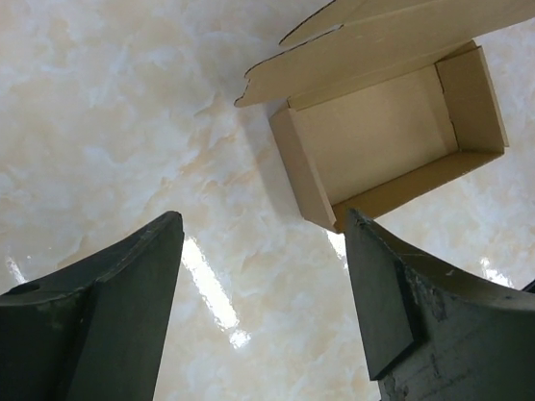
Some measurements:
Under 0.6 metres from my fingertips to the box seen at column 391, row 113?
Yes.

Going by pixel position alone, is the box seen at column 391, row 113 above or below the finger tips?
Above.

